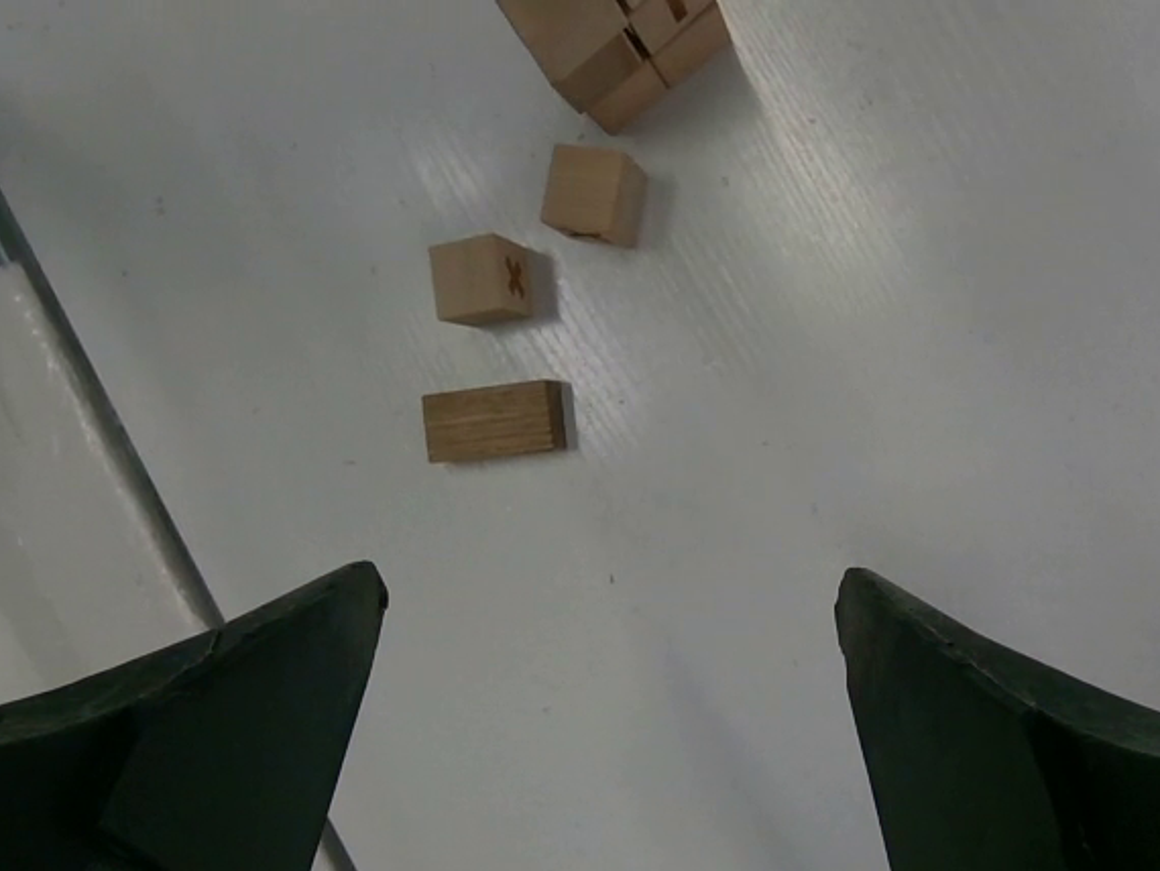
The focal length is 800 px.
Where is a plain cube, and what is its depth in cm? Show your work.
Location: (481, 273)
Edges: (433, 286), (528, 274)
Span in the image = √((528 - 433)² + (286 - 274)²) = 96 px
Actual span ≈ 3.9 cm
Depth = focal length × actual span / span in the image = 800 × 3.9 / 96 = 32.5 cm
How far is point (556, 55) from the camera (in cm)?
25.2
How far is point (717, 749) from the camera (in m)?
0.33
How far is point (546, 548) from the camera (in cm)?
34.9
